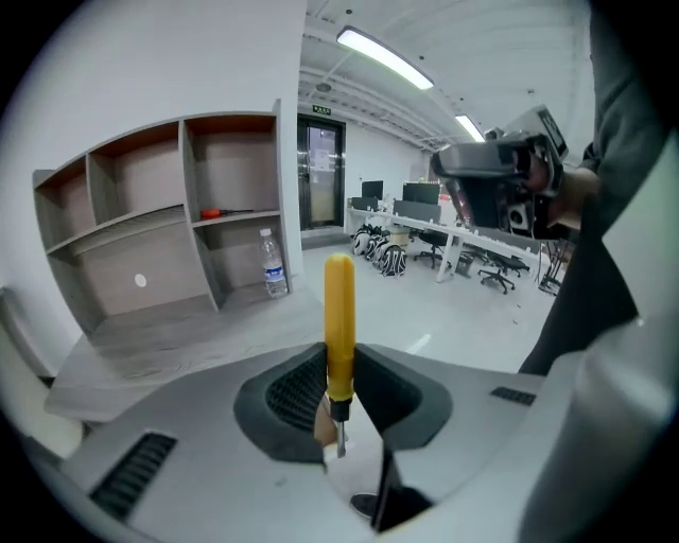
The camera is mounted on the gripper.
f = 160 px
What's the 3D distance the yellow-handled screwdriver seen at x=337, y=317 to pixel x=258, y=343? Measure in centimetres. 35.3
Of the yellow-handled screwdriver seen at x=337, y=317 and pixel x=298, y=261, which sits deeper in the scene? pixel x=298, y=261
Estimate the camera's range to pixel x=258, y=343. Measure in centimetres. 35.3
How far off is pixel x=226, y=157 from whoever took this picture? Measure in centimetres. 36.7
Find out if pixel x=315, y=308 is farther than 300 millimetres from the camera yes
